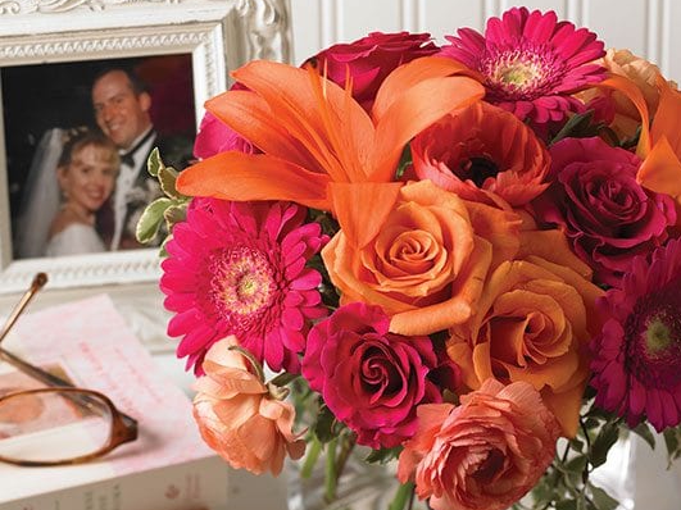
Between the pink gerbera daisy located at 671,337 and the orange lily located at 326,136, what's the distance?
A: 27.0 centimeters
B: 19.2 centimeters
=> B
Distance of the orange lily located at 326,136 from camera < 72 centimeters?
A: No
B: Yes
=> A
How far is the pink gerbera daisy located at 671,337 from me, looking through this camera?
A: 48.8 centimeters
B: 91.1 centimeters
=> B
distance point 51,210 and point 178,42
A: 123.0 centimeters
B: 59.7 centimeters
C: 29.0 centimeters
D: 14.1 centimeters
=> D
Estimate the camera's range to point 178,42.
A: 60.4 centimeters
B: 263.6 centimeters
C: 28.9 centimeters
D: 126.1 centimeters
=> D
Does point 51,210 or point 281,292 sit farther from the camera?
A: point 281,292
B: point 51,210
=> B
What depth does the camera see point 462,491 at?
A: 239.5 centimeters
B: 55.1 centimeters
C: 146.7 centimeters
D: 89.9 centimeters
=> D
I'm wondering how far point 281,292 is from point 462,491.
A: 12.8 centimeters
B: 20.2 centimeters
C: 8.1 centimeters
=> A
